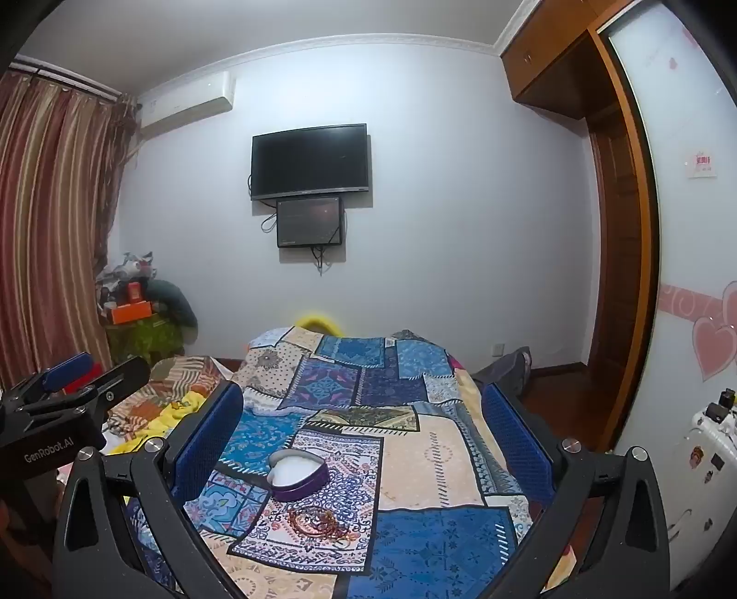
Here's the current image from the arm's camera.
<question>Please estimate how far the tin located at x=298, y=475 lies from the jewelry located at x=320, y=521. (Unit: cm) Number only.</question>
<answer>9.3</answer>
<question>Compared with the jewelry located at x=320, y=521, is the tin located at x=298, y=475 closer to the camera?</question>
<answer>nope</answer>
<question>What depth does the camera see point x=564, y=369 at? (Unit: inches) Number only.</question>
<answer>69.6</answer>
